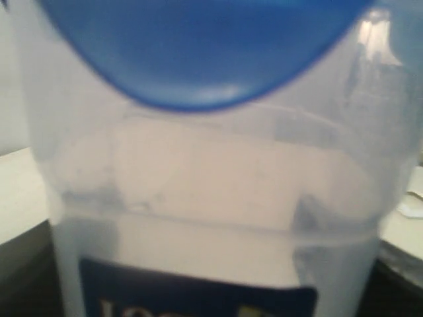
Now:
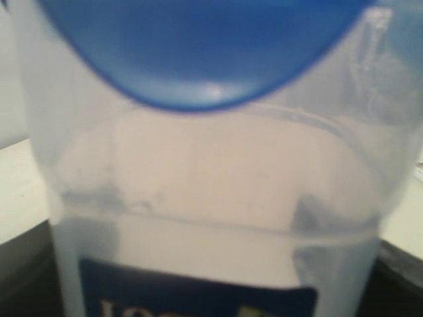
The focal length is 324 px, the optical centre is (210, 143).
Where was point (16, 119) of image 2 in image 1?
out of view
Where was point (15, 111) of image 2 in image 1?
out of view
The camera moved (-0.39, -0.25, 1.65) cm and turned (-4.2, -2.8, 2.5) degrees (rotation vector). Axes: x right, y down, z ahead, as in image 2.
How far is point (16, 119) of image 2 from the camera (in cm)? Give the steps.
In image 1: out of view, so can't triangulate
Depth: about 50.4 cm
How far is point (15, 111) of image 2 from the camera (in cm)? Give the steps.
In image 1: out of view, so can't triangulate
Depth: about 50.1 cm
